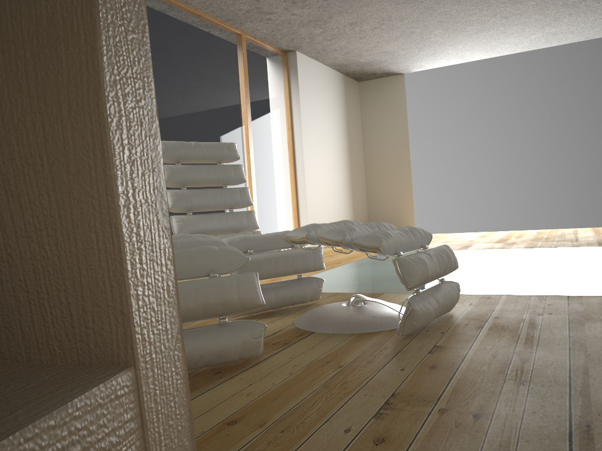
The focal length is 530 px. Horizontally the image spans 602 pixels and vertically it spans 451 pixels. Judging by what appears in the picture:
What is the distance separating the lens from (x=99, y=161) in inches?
9.2

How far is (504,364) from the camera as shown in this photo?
1586 millimetres

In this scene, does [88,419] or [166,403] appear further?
[166,403]

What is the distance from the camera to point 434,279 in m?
2.18

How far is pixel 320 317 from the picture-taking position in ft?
7.34

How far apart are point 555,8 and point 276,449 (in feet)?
19.3

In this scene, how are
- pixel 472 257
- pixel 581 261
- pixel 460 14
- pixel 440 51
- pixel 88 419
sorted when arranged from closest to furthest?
pixel 88 419 → pixel 581 261 → pixel 472 257 → pixel 460 14 → pixel 440 51

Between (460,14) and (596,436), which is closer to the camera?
(596,436)

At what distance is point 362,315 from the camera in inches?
86.1

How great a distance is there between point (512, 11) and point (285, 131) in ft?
9.22

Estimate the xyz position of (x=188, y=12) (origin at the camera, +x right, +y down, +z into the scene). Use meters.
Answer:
(-1.04, -1.98, 4.82)

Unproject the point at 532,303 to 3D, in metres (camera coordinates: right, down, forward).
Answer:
(1.06, 0.36, 2.43)

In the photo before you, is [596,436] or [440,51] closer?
[596,436]

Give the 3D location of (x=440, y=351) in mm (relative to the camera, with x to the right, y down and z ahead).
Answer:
(464, 419, 1768)

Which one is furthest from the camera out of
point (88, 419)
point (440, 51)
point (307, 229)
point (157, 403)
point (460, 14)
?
point (440, 51)

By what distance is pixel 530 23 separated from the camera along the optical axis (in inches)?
235

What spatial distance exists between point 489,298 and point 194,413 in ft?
5.69

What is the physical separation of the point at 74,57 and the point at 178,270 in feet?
5.16

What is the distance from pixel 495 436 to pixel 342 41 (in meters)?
5.67

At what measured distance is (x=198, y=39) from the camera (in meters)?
4.94

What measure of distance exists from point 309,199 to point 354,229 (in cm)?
435

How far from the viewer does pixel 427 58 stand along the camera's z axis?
7.15 metres

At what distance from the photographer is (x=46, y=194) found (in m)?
0.24
